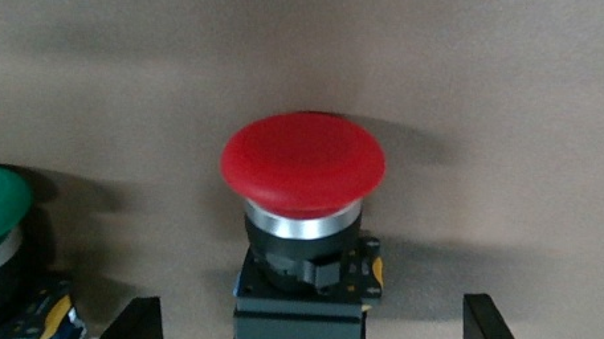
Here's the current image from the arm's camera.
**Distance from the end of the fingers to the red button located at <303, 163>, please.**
6.7 cm

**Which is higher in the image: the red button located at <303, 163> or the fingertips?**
the red button located at <303, 163>

